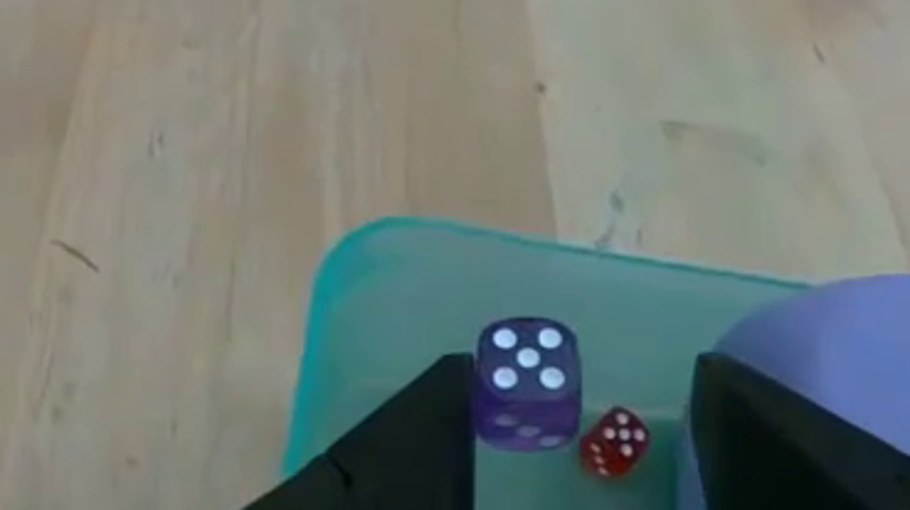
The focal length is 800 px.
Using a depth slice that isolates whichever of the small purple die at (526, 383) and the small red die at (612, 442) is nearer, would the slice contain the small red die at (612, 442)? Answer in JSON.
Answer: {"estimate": "no"}
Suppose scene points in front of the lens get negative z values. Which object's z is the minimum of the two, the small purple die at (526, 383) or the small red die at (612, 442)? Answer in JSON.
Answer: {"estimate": "the small red die"}
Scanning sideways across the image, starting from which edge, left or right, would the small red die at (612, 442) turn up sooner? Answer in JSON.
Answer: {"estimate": "right"}
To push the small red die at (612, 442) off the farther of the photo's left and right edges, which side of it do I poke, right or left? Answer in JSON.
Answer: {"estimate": "right"}
